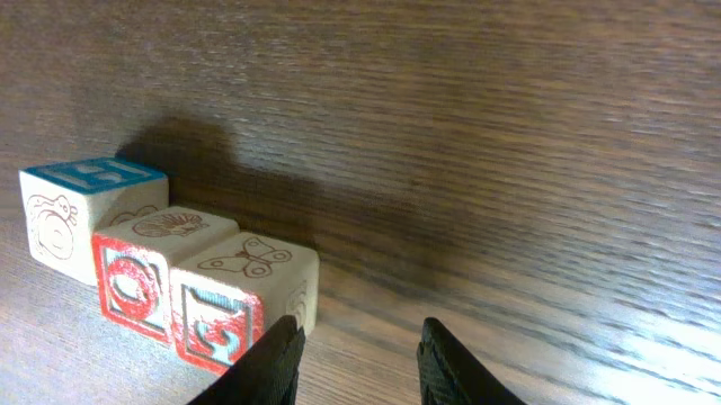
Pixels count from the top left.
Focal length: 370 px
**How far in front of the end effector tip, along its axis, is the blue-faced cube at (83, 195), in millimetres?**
23 mm.

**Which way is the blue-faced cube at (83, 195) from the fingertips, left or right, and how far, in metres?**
Left 0.079 m.

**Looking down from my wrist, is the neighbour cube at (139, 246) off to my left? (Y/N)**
Y.

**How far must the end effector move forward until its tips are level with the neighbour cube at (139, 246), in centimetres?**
1.4 cm.

